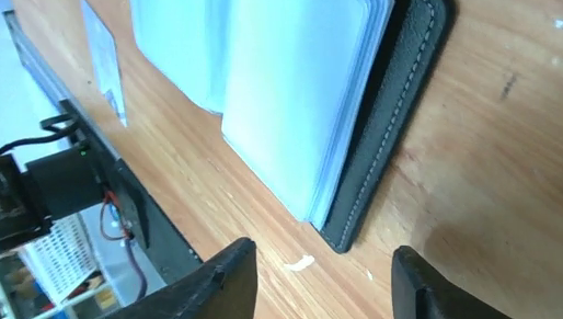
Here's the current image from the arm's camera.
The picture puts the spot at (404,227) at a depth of 146 millimeters.
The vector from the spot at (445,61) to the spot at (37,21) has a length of 516 millimeters.
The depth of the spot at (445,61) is 111 millimeters.
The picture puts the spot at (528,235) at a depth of 107 millimeters.
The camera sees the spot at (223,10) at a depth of 178 millimeters.
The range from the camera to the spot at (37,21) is 525 millimeters.
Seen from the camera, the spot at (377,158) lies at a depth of 140 millimeters.
